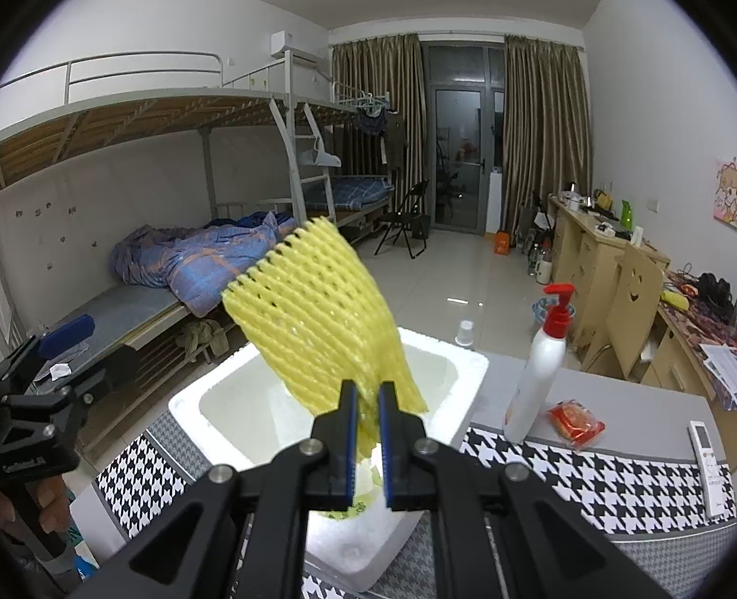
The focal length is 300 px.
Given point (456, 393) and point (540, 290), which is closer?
point (456, 393)

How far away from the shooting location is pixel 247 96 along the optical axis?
1294mm

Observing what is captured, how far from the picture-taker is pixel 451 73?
285.9cm

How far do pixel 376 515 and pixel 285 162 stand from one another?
350.6 cm

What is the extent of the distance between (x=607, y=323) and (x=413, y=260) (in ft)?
6.641

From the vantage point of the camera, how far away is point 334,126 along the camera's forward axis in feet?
11.880

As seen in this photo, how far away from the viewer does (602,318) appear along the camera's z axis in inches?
53.88

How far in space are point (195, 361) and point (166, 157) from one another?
1627 mm

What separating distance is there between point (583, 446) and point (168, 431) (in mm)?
566

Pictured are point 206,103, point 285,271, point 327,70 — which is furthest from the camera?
point 327,70

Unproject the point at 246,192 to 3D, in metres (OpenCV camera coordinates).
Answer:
(-1.212, -1.078, 2.639)

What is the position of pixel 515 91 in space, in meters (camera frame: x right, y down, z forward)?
(1.728, -2.477, 2.532)

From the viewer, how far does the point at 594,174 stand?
2.430 m

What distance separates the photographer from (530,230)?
278.4 cm

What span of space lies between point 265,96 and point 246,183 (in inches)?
52.74

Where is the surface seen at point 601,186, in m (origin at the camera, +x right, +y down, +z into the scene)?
(2.478, -1.250, 2.259)

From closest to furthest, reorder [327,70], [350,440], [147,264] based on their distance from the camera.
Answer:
[350,440], [147,264], [327,70]

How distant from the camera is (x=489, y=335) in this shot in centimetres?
175.9

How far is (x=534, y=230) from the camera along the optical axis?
2698 millimetres

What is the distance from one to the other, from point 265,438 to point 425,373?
147 millimetres

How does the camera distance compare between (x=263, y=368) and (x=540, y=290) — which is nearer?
(x=263, y=368)

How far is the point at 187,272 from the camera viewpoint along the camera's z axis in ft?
3.920

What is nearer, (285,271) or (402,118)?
(285,271)
